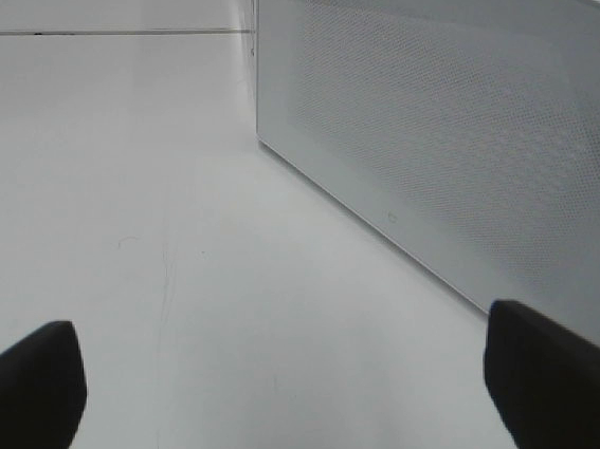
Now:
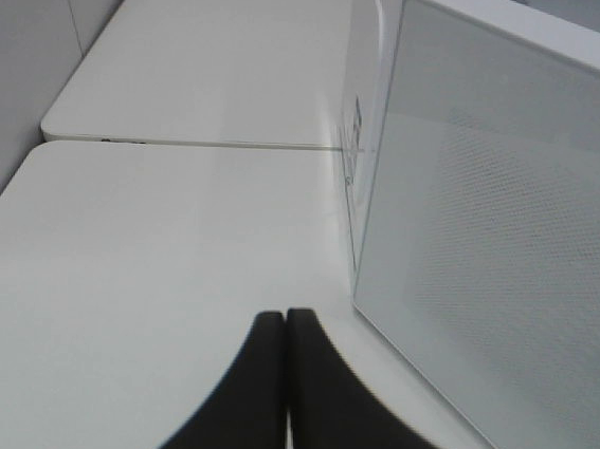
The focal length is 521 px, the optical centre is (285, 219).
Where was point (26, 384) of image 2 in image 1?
[7, 210]
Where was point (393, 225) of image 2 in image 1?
[275, 62]
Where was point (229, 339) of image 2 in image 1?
[163, 172]
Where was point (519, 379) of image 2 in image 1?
[361, 155]
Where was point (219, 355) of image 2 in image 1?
[157, 182]
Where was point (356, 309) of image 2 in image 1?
[260, 142]
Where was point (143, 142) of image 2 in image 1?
[72, 33]
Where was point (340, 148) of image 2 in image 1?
[247, 30]
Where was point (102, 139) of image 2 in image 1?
[34, 33]
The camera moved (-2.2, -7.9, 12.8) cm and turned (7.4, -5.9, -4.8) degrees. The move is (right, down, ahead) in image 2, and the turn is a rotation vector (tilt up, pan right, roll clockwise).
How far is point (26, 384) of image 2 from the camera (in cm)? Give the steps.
In image 1: (7, 210)
Lens distortion: small
Without the rotation = (7, 210) rotated by (-7.4, 5.9, 4.8) degrees = (71, 256)
Disparity in y = 256 - 384 = -128 px
Pixels from centre = 256 - 219 = 37 px
Depth = (focal length * move down - pixels from centre * move ahead) / disparity = (521 * (-7.9) - 37 * 12.8) / (-128) = (-4115.9 - 473.6) / (-128) = -4589.5 / (-128) = 35.9 cm
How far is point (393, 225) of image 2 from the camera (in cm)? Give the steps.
In image 1: (275, 62)
Lens distortion: small
Without the rotation = (275, 62) rotated by (-7.4, 5.9, 4.8) degrees = (338, 134)
Disparity in y = 134 - 225 = -91 px
Pixels from centre = 134 - 219 = -85 px
Depth = (focal length * move down - pixels from centre * move ahead) / disparity = (521 * (-7.9) - (-85) * 12.8) / (-91) = (-4115.9 - (-1088)) / (-91) = -3027.9 / (-91) = 33.3 cm
